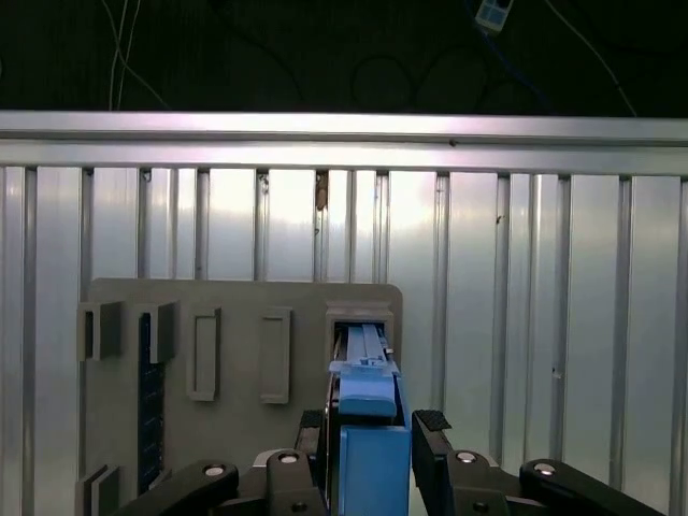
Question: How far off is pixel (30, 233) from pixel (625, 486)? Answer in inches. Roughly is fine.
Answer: approximately 17in

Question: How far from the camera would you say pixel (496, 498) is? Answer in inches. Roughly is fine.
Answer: approximately 4in

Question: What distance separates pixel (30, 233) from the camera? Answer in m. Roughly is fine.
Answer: approximately 0.29m

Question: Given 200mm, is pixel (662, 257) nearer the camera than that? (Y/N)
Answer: N

